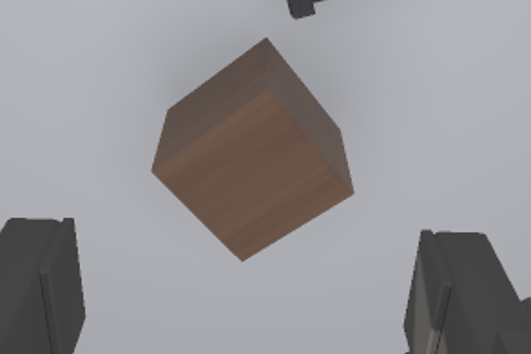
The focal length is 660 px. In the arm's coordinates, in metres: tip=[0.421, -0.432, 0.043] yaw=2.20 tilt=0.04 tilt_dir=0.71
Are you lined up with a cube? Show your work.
Cube: pixel (252, 153)
Where the gripper would land: (250, 142)
Error right in the image ~ 0.001 m
Error up in the image ~ -0.003 m
Image right, in the arm's axes = (cos(yaw), sin(yaw)) = (cos(2.20), sin(2.20)) = (-0.589, 0.808)
Image up, in the arm's axes = (-sin(yaw), cos(yaw)) = (-0.808, -0.589)
Move = error right * image right + error up * image up = 0.001 * (-0.589, 0.808) + (-0.003) * (-0.808, -0.589) = (0.002, 0.003) m
Target = tip + move = (0.421, -0.432) + (0.002, 0.003) = (0.423, -0.429) m
Length of the move = sqrt(0.002**2 + 0.003**2) = 0.004 m
Lined up (within 0.02 m)? 0.004 < 0.02, so yes
